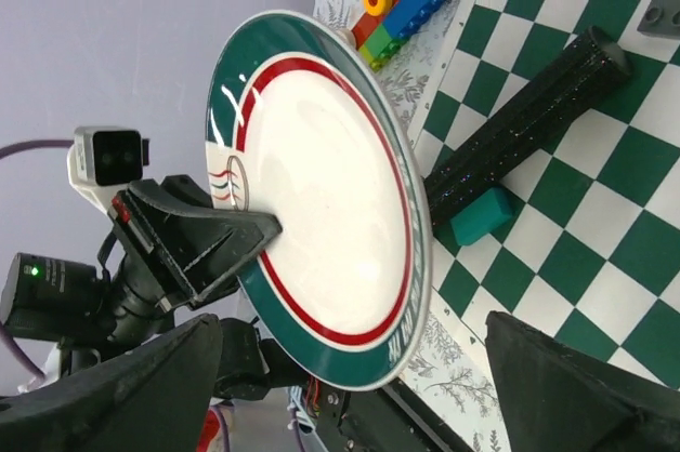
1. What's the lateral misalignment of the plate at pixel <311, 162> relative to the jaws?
For the plate at pixel <311, 162>: 2.3 cm left.
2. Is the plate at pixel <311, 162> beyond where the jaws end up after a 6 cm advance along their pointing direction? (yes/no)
Yes
